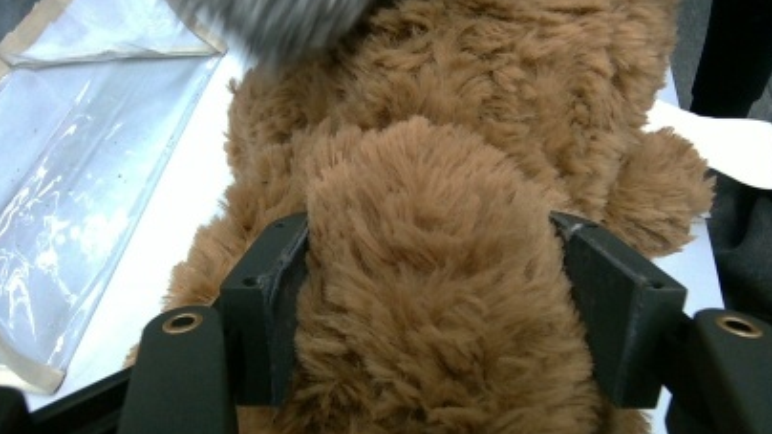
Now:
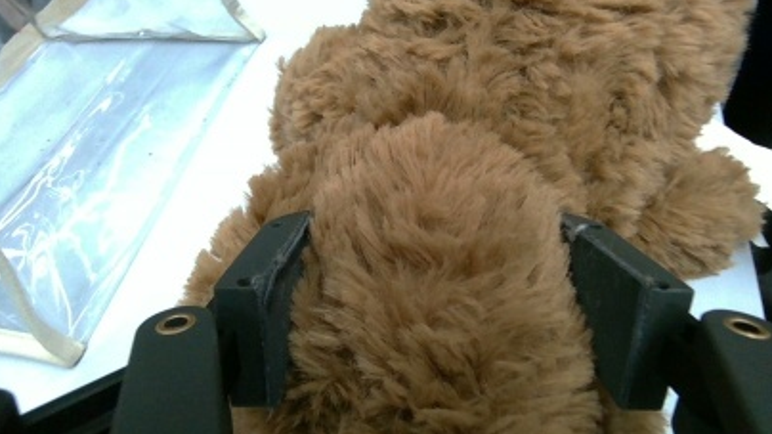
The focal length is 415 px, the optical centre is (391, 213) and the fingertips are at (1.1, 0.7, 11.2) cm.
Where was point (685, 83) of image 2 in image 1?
[635, 75]
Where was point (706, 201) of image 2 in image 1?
[652, 177]
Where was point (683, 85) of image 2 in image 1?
[633, 77]
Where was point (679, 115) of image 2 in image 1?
[632, 106]
